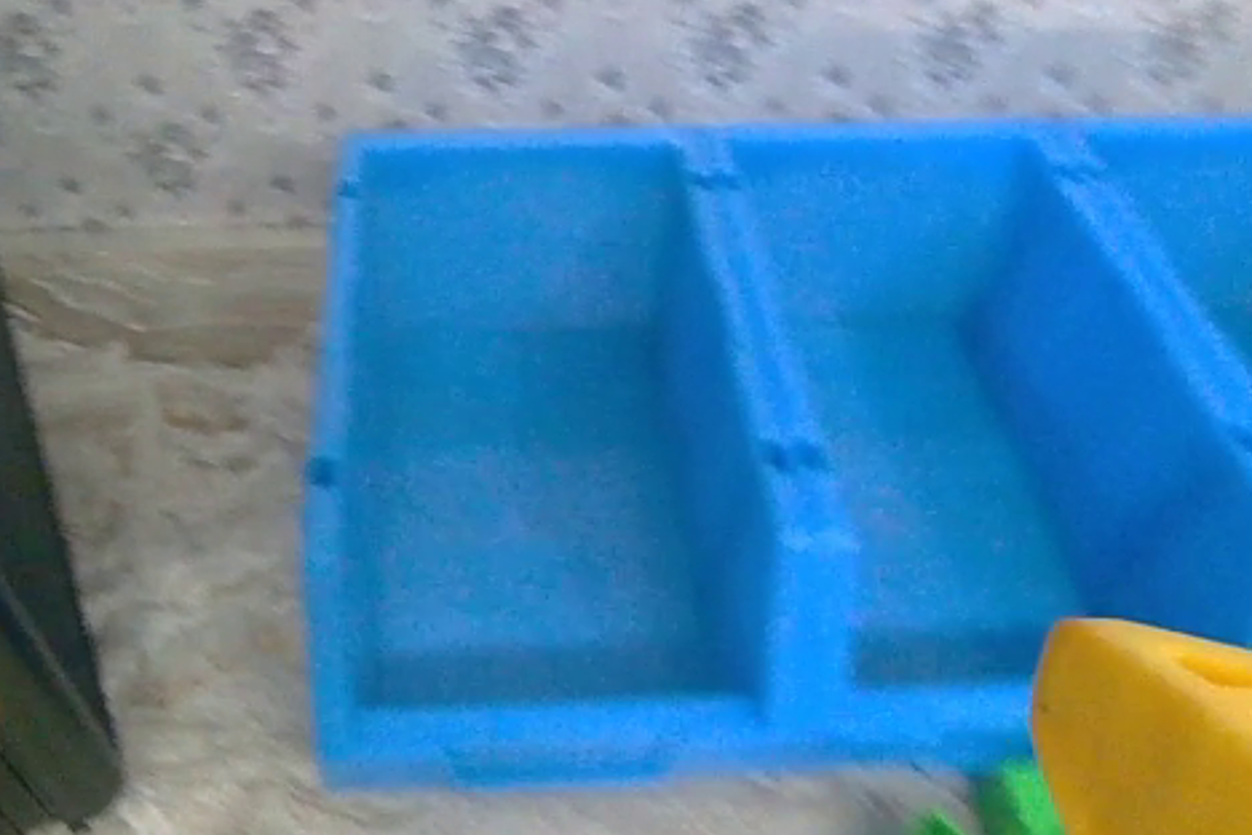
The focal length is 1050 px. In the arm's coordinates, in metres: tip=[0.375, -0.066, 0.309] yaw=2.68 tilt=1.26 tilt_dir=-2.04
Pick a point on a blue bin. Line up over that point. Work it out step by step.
Blue bin: at (728, 456)
Going straight down, the gripper lands: below the picture
Offset right in the picture ≈ 0.084 m
Offset up in the picture ≈ 0.185 m
Picture right, in the arm's axes = (cos(yaw), sin(yaw)) = (cos(2.68), sin(2.68)) = (-0.895, 0.445)
Picture up, in the arm's axes = (-sin(yaw), cos(yaw)) = (-0.445, -0.895)
Move = offset right * picture right + offset up * picture up = 0.084 * (-0.895, 0.445) + 0.185 * (-0.445, -0.895) = (-0.158, -0.128) m
Target = tip + move = (0.375, -0.066) + (-0.158, -0.128) = (0.217, -0.194) m
Distance to move = sqrt((-0.158)^2 + (-0.128)^2) = 0.203 m
Lined up before the move (within 0.02 m)? 0.203 >= 0.02, so no
